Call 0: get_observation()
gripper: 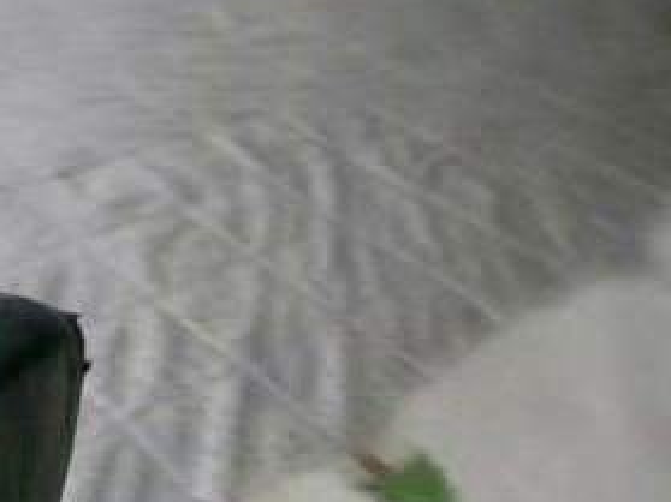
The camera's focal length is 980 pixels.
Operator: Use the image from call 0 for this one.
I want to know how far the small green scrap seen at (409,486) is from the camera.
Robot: Looks like 41.1 cm.
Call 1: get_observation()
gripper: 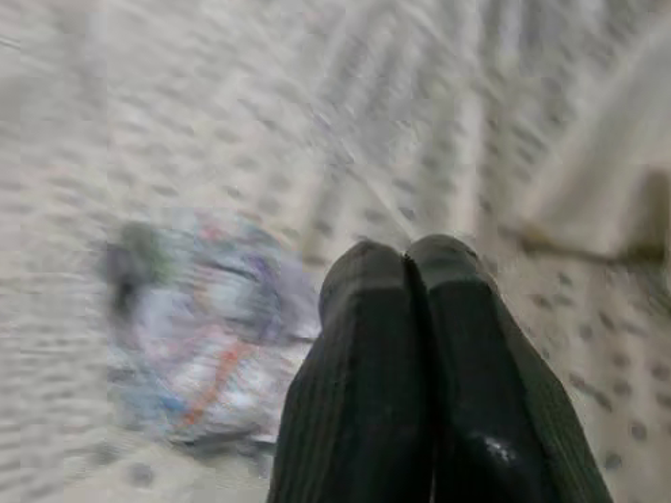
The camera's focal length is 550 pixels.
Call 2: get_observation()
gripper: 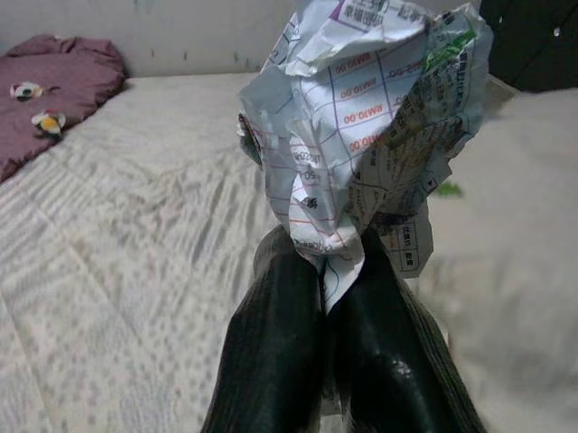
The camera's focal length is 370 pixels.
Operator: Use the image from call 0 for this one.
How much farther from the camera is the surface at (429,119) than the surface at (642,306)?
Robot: It's 47.4 cm deeper.
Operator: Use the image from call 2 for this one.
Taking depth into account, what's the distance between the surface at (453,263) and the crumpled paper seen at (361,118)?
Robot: Roughly 29.9 cm in a straight line.
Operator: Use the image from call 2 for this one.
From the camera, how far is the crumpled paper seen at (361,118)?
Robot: 6.4 cm, roughly.
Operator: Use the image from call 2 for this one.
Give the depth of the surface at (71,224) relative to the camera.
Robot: 60.4 cm from the camera.
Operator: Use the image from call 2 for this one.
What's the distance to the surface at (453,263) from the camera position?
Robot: About 32.4 cm from the camera.
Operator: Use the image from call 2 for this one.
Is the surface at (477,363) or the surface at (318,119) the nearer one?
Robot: Closer: the surface at (318,119)
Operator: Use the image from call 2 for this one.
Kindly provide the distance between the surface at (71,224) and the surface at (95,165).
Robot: My estimate is 21.9 cm.
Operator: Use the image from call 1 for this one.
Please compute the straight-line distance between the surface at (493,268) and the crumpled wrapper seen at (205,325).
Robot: Roughly 12.3 cm.
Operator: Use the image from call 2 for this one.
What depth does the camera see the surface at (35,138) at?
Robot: That's 87.2 cm.
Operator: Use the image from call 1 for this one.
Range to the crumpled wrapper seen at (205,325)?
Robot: The crumpled wrapper seen at (205,325) sits about 21.0 cm away.
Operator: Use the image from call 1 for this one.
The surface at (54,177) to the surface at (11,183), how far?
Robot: About 1.8 cm, straight-line.
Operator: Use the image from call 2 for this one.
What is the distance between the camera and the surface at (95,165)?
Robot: The surface at (95,165) sits about 77.9 cm away.
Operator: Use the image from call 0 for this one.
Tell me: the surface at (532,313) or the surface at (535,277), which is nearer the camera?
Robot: the surface at (532,313)
